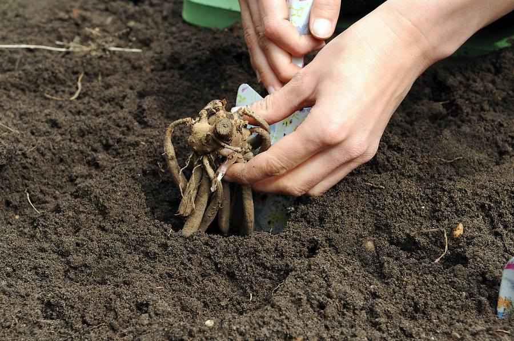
What's the camera's distance to the dried root? Tell me briefly.
Answer: About 55.9 cm.
Identify the one closer to the camera: the spot at (45, 63) or the spot at (294, 233). Answer in a sentence.
Answer: The closer one is the spot at (294, 233).
Taking 30 cm as the threshold, is the spot at (285, 207) beyond it from the camera?
Answer: Yes
What is the depth value of the spot at (469, 184)? Answer in a sentence.
Answer: The spot at (469, 184) sits about 58.5 cm away.
What is the Euclidean distance between the spot at (469, 184) and the dried root located at (216, 154)? Answer in a sentence.
Answer: It's about 20.6 cm.
